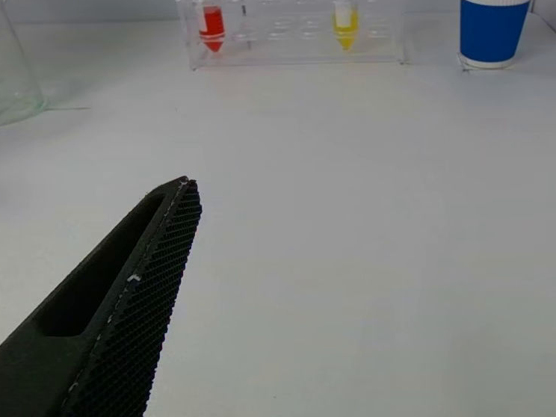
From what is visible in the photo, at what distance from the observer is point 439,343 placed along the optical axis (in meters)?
0.238

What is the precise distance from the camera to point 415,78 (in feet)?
1.599

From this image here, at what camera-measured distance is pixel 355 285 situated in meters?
0.277

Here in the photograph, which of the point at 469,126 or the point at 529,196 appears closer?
the point at 529,196

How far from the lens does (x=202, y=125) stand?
448mm

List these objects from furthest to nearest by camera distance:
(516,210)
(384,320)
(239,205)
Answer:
(239,205), (516,210), (384,320)

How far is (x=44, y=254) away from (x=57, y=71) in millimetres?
326

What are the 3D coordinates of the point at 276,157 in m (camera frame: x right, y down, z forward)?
(0.001, -0.041, 0.394)

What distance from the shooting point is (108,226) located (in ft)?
1.141

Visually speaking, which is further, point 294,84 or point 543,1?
point 543,1

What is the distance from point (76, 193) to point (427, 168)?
0.263m

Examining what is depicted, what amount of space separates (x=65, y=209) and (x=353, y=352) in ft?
0.779

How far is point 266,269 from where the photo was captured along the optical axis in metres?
0.296

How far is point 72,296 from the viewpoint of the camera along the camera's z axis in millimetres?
90

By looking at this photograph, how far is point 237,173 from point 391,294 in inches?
6.54

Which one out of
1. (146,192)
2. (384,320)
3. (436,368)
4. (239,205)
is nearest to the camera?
(436,368)

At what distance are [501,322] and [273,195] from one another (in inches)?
7.01

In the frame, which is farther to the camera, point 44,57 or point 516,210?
point 44,57

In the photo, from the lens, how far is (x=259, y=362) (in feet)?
0.808

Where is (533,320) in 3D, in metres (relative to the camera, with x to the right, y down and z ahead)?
(0.135, 0.059, 0.241)

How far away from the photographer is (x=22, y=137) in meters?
0.462

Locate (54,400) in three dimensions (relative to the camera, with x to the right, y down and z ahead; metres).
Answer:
(-0.030, 0.026, 0.071)

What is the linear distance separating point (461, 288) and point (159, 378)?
166 millimetres
